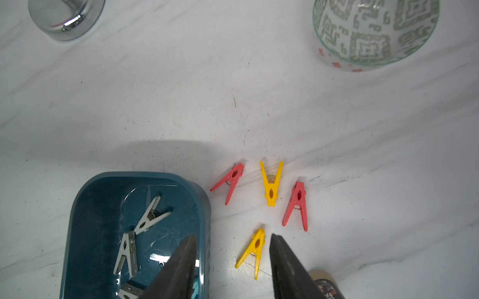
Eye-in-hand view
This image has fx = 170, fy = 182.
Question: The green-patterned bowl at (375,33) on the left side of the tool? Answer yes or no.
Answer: No.

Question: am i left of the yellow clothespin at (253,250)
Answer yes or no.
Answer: Yes.

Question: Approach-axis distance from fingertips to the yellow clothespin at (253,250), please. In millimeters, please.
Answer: The yellow clothespin at (253,250) is 73 millimeters ahead.

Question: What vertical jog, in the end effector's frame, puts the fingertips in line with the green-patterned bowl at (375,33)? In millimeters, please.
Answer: Shift 116 millimeters up.

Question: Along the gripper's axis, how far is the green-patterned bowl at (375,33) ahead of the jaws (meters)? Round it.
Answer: It's 0.19 meters.

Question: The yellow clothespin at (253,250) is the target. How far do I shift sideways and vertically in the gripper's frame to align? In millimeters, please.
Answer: Move 22 millimeters right and 111 millimeters down.

